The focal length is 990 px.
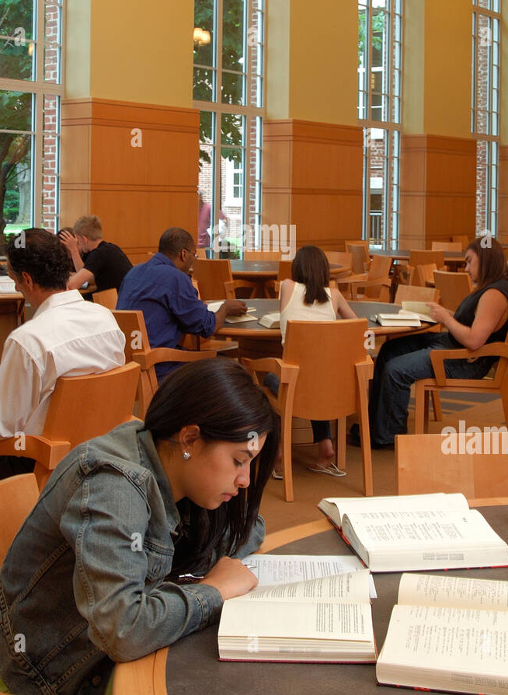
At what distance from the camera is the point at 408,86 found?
14.8 m

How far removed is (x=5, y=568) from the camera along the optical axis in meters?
1.78

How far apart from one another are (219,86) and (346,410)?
300 inches

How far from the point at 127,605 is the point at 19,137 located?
8677 millimetres

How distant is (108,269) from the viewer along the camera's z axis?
732 centimetres

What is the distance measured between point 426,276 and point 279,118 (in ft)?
13.7

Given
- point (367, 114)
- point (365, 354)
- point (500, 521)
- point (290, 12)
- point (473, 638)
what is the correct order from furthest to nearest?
1. point (367, 114)
2. point (290, 12)
3. point (365, 354)
4. point (500, 521)
5. point (473, 638)

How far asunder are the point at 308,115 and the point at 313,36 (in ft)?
3.26

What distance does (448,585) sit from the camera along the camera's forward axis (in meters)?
1.77

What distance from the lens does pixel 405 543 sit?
6.29ft

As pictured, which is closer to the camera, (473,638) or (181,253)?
(473,638)

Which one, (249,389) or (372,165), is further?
(372,165)

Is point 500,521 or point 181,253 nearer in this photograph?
point 500,521

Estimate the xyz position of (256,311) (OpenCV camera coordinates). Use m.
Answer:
(0.02, -0.23, 6.27)

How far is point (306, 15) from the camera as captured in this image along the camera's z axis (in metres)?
12.2

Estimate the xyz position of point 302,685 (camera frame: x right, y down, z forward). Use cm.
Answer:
(7, 48, 146)

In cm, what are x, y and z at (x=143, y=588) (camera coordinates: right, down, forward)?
(-18, 38, 162)

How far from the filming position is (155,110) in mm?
10330

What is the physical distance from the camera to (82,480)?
5.42ft

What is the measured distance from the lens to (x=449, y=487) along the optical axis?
102 inches

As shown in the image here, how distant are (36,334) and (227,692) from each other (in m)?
1.90

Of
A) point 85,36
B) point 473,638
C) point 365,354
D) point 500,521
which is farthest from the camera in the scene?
point 85,36

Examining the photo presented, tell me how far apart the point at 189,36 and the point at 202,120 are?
1260mm
